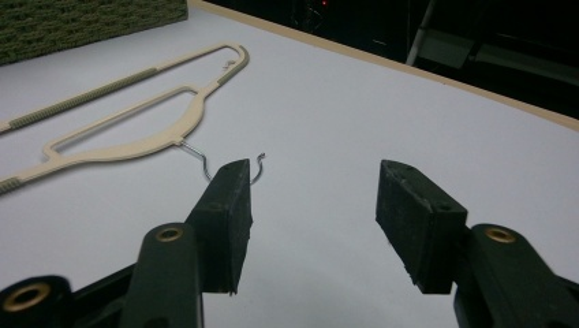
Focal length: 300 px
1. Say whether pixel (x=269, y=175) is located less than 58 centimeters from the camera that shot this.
Yes
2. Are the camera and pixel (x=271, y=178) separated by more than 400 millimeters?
No
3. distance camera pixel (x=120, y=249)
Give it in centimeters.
18.3 centimeters
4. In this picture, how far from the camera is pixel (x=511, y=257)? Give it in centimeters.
6.0 centimeters
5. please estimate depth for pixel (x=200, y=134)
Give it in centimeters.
28.0 centimeters
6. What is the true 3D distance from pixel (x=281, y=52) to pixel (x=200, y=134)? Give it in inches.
9.3 inches
